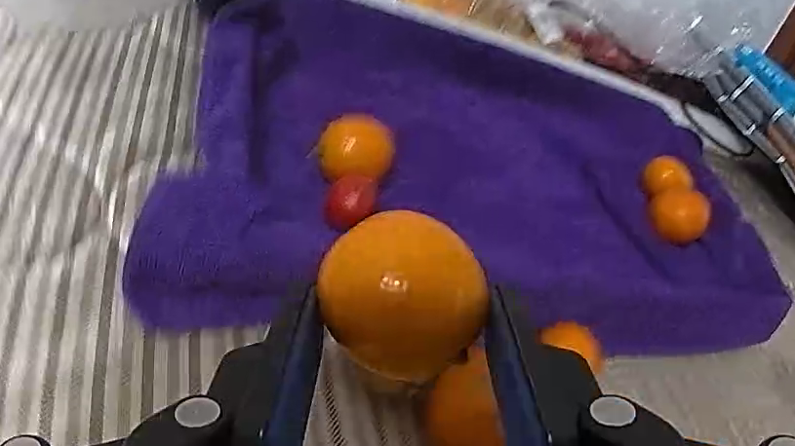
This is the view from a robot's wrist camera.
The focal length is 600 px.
Query: Please work out how wide the large orange is. (in mm)
Result: 31 mm.
Query: Of the small red fruit and the large orange, which sits deeper in the scene?
Result: The small red fruit.
Query: How far is the towel from where the picture was taken, in mm?
Result: 335 mm.
